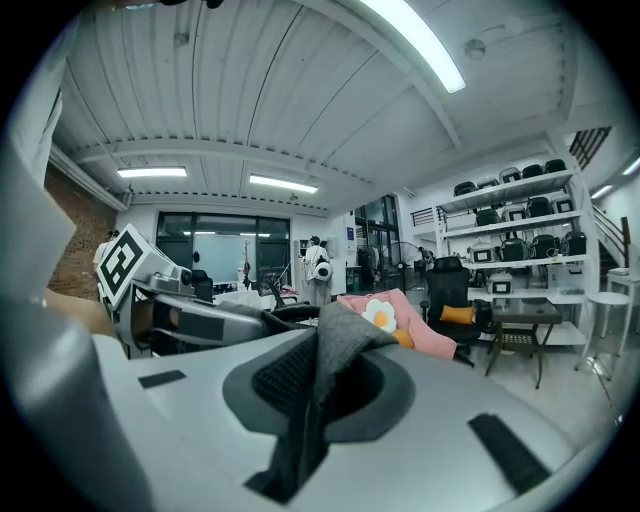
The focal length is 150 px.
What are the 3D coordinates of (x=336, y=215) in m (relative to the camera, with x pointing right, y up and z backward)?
(0.426, 1.243, -4.630)

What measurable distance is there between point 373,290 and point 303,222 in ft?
10.420

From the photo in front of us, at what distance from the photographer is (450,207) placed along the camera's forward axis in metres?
1.777

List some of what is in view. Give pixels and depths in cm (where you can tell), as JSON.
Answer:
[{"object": "backpack", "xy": [330, 364]}, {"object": "armchair", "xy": [424, 331], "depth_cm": 94.7}]

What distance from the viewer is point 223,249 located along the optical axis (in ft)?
11.685

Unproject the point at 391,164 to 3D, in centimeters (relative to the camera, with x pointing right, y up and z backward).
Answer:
(127.6, 168.9, -242.9)

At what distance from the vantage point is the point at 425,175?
222.7 cm

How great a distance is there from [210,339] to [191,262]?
4375mm

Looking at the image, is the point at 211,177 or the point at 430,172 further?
the point at 211,177

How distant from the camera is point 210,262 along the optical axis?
3.368 m

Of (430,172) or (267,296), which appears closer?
(430,172)

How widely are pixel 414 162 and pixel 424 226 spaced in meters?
6.409

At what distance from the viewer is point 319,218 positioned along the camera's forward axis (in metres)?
4.738

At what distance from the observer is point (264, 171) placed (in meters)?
2.523

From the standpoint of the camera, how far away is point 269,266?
412.3 centimetres

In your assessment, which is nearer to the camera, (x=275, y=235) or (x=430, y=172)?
(x=430, y=172)

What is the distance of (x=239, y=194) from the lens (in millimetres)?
3255

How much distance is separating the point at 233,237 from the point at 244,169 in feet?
6.513
